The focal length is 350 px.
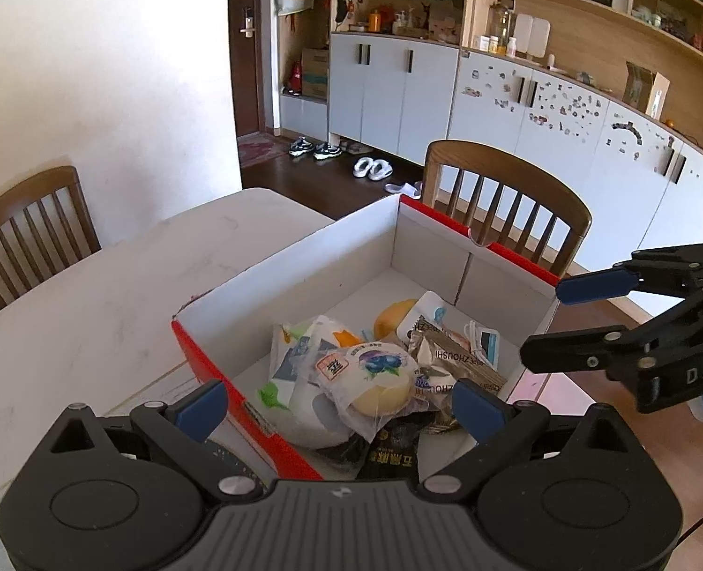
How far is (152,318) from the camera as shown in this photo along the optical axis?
0.36 metres

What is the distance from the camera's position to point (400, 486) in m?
0.06

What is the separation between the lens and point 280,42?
7.120 ft

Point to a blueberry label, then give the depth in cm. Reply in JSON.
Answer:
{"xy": [371, 374], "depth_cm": 24.1}

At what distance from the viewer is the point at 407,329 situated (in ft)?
1.02

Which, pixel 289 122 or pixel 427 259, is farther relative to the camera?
pixel 289 122

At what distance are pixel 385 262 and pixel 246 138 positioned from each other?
2693 mm

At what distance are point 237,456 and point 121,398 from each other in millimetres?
138

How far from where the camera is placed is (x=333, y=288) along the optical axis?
37.8 centimetres

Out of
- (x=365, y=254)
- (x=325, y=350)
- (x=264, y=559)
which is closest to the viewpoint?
(x=264, y=559)

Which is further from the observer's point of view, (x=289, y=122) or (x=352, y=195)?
(x=289, y=122)

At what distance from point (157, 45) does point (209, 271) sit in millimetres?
852

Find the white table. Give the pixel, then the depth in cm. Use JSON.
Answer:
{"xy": [86, 305], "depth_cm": 35.2}

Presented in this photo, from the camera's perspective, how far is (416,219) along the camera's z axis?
379 millimetres

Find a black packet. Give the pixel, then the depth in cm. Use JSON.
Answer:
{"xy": [391, 449], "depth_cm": 24.8}

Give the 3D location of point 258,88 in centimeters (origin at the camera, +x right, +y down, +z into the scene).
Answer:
(-72.4, -157.1, 238.6)

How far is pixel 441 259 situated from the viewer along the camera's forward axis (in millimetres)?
378

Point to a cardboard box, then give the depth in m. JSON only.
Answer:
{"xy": [296, 253], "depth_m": 0.310}

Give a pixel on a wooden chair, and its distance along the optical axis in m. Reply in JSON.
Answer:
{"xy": [513, 171], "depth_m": 0.711}

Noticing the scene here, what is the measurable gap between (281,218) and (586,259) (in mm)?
1671

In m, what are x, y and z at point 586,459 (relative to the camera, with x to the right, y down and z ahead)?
(0.053, 0.038, 0.058)

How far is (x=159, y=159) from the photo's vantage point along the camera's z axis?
980 millimetres
